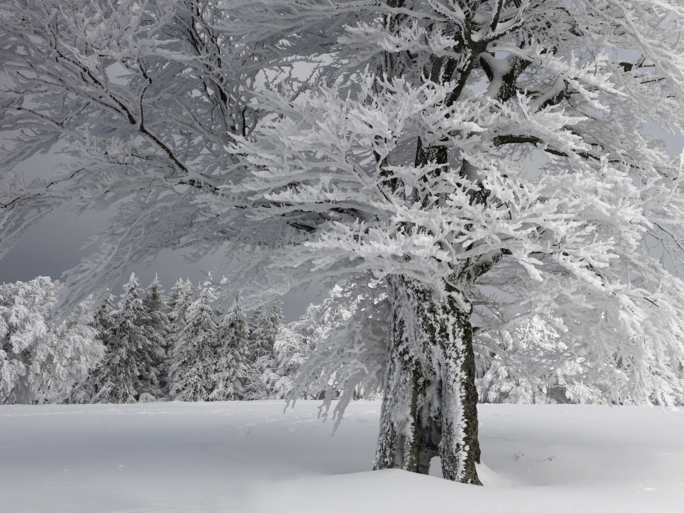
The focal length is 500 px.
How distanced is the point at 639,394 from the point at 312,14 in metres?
5.51

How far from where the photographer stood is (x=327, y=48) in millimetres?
7149

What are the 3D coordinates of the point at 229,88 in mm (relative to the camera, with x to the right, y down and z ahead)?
(-1406, -2111, 6301)

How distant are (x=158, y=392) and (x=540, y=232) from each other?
101 feet

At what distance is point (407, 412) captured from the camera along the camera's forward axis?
18.7 ft

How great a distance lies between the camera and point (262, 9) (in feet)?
17.9

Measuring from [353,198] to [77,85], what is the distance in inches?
120

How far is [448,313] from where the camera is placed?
557cm

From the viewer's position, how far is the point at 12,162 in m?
5.99

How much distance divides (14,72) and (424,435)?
5721mm

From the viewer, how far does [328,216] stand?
671 cm

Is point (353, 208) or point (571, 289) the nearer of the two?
point (571, 289)

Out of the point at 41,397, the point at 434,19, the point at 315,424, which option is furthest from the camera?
the point at 41,397

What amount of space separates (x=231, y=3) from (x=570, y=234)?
411cm

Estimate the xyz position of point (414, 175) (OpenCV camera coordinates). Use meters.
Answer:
(0.70, -0.77, 4.76)

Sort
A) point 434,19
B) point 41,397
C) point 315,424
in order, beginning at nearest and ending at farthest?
point 434,19
point 315,424
point 41,397

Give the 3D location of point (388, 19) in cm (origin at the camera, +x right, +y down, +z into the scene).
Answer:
(46, -233, 489)

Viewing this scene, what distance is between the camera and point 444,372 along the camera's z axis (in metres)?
5.54

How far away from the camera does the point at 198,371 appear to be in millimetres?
27393

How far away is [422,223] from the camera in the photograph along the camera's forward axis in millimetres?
4220

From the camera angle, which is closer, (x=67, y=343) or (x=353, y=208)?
(x=353, y=208)

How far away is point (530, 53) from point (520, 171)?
1.29 m

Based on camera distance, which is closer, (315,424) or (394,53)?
(394,53)
